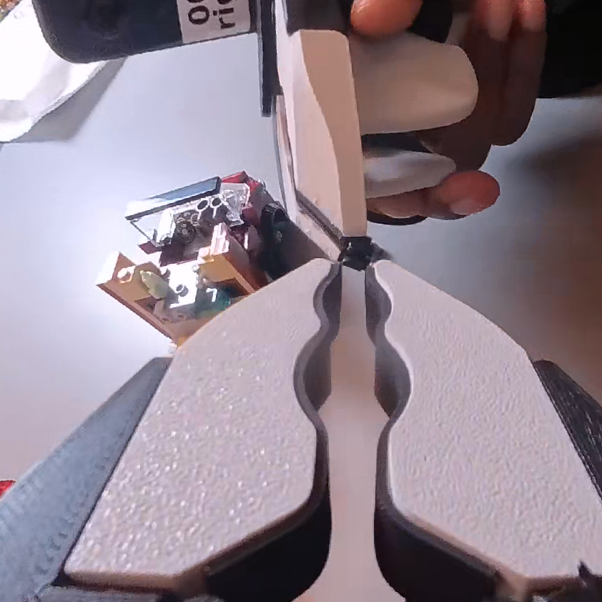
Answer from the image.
Query: Need the camera-distance difference: the point at column 479, row 190 minus the point at column 279, row 369. Answer in cm. Round it. Format: JSON
Result: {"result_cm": 8}
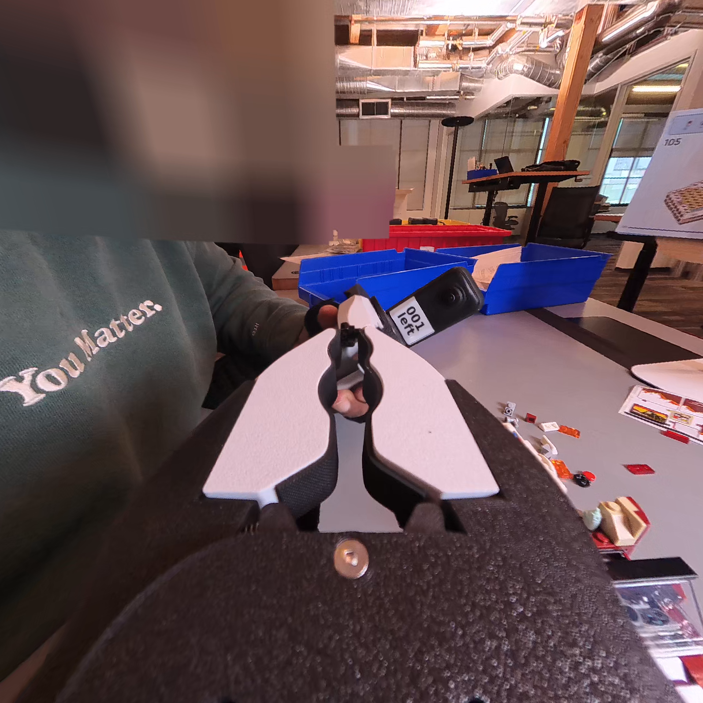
Query: Need the camera-distance difference: the point at column 382, row 32 minus the point at column 467, row 401. Answer in cm. Round it. Format: JSON
Result: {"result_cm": 430}
